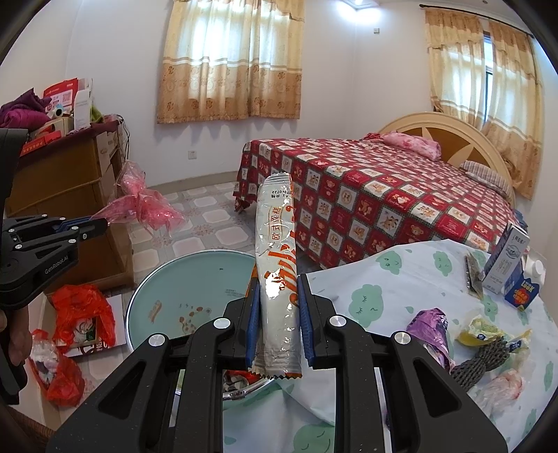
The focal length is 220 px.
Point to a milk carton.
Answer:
(506, 265)

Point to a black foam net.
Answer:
[485,359]

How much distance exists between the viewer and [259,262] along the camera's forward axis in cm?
12.3

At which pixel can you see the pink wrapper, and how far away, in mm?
[146,209], 146 mm

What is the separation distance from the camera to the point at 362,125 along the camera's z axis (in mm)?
2585

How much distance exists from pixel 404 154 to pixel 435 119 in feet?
3.088

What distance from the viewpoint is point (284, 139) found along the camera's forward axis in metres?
1.339

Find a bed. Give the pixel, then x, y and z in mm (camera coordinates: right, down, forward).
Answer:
[366, 195], at (307, -112, 679)

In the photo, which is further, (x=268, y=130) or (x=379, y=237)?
(x=268, y=130)

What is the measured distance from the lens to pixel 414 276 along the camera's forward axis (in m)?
0.274

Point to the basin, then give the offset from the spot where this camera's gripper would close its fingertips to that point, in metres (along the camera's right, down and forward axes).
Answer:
(195, 279), offset (-0.130, 0.045, 0.195)

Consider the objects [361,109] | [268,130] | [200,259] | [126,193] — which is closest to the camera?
[126,193]

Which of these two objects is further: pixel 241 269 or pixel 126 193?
pixel 241 269

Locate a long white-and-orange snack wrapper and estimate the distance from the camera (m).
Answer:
(276, 227), 0.140 m

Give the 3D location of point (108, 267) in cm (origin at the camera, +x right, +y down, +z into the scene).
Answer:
(-79.6, 18.2, 78.5)

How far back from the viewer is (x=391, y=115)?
2.182 m

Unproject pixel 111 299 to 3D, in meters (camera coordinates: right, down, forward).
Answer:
(-0.803, 0.345, 0.782)

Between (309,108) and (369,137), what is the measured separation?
0.798 m

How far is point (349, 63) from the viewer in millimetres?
2207

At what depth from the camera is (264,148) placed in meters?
1.170

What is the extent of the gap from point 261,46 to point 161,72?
998 mm

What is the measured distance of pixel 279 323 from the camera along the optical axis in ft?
0.319

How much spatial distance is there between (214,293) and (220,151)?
1.975m
